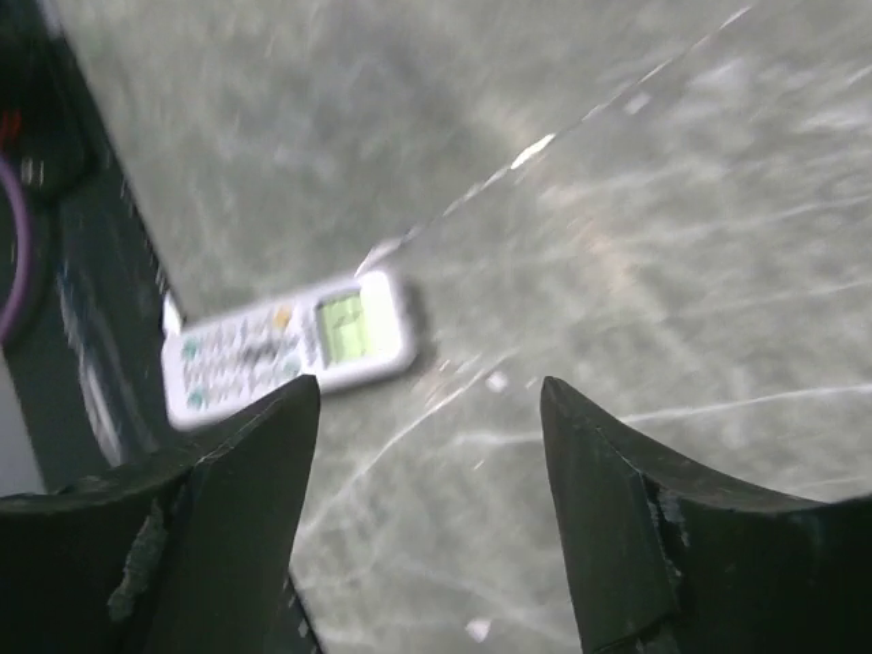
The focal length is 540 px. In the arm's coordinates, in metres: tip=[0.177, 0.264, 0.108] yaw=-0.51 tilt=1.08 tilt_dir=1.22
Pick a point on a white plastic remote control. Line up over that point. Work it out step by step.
White plastic remote control: at (344, 333)
Where the gripper would land: (499, 403)
Error right in the image ≈ -0.066 m
Error up in the image ≈ 0.033 m
Image right, in the arm's axes = (cos(yaw), sin(yaw)) = (cos(-0.51), sin(-0.51)) = (0.873, -0.488)
Image up, in the arm's axes = (-sin(yaw), cos(yaw)) = (0.488, 0.873)
Move = error right × image right + error up × image up = -0.066 × (0.873, -0.488) + 0.033 × (0.488, 0.873) = (-0.042, 0.061) m
Goal = tip + move = (0.177, 0.264) + (-0.042, 0.061) = (0.135, 0.325) m
Length of the move = √((-0.042)² + 0.061²) = 0.074 m
Lined up to begin with (within 0.02 m)? 0.074 ≥ 0.02, so no
